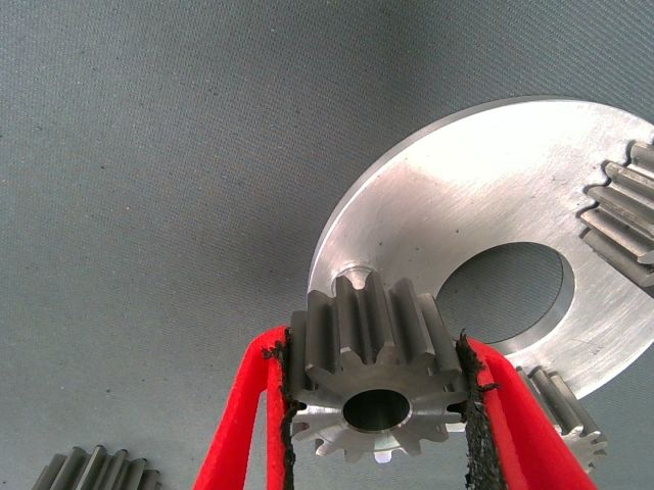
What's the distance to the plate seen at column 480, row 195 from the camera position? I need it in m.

About 0.12 m.

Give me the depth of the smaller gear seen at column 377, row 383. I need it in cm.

About 8 cm.

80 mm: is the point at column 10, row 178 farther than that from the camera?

Yes.

